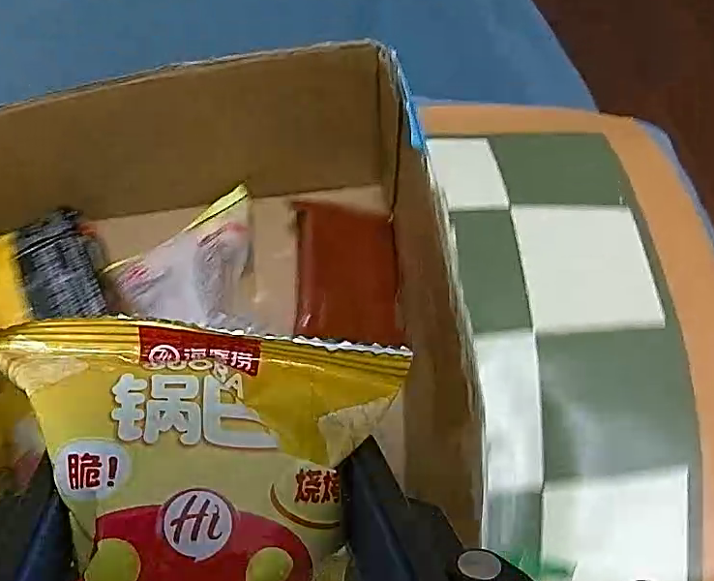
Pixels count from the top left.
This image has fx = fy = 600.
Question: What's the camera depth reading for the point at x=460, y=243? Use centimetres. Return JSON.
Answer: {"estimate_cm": 32.3}

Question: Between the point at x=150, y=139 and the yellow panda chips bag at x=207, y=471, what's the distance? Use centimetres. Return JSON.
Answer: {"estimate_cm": 22.3}

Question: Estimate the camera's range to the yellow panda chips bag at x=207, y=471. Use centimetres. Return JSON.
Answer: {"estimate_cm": 9.5}

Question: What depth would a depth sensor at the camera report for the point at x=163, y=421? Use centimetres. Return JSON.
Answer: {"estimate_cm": 9.5}

